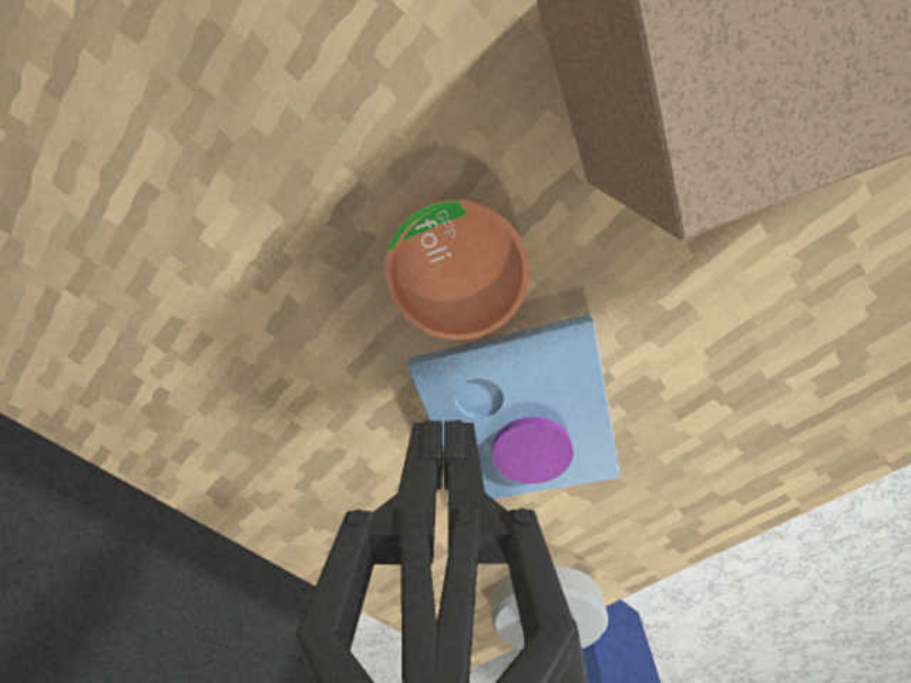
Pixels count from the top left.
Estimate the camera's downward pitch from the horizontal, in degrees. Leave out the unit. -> 62
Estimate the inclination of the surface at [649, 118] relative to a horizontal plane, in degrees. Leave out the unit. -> 89
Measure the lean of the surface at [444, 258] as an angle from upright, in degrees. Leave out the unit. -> 90
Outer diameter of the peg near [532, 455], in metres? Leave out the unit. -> 0.048
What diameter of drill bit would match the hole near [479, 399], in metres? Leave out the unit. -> 0.028
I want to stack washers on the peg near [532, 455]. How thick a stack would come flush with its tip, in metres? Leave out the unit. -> 0.006
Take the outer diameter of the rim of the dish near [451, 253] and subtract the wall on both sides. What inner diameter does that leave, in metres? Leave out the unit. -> 0.064
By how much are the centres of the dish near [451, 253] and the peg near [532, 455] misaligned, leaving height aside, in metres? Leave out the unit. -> 0.119
